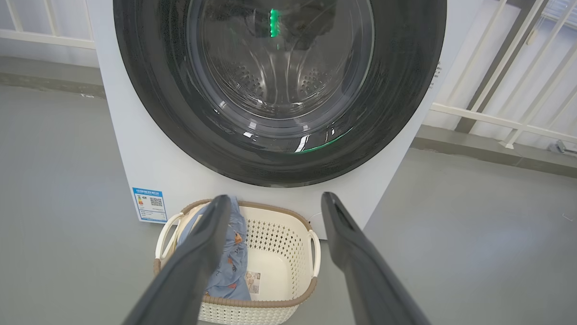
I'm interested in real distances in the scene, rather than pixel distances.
direct distance the point at 399,153–the point at 59,177: 948 millimeters
camera range to the point at 115,292: 452 millimeters
the point at 312,20 camera distance: 383 millimeters
